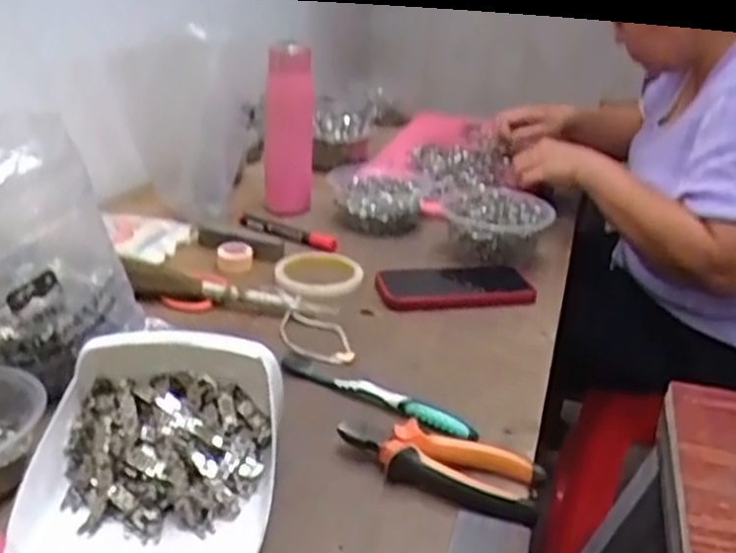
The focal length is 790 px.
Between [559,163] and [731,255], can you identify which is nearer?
[731,255]

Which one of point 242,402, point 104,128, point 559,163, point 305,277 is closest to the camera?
point 242,402

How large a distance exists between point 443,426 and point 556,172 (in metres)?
0.67

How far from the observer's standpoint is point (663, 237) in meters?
1.06

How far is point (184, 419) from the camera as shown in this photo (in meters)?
0.54

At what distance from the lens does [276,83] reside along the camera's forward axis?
100.8 centimetres

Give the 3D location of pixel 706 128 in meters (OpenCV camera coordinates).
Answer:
(0.475, -0.207, 1.099)

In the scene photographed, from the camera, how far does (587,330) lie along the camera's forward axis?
50.84 inches

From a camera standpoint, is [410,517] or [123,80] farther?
[123,80]

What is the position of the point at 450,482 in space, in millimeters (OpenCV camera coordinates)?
(57, 143, 546)

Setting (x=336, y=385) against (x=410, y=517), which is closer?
(x=410, y=517)

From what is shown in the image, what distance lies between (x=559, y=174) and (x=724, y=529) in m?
0.70

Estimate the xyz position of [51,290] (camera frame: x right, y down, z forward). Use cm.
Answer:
(-23.7, 1.1, 58.9)

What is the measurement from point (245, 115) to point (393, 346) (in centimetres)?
42.9

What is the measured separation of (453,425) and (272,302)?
0.25 m

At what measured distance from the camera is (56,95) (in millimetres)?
1025

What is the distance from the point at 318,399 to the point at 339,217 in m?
0.44

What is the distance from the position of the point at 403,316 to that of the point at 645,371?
0.73m

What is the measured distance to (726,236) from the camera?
1037 millimetres

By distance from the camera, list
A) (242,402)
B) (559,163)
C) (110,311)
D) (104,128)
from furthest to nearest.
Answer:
(559,163), (104,128), (110,311), (242,402)

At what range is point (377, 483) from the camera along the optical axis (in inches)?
22.16

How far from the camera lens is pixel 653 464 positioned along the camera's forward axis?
30.06 inches

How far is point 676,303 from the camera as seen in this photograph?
45.19 inches
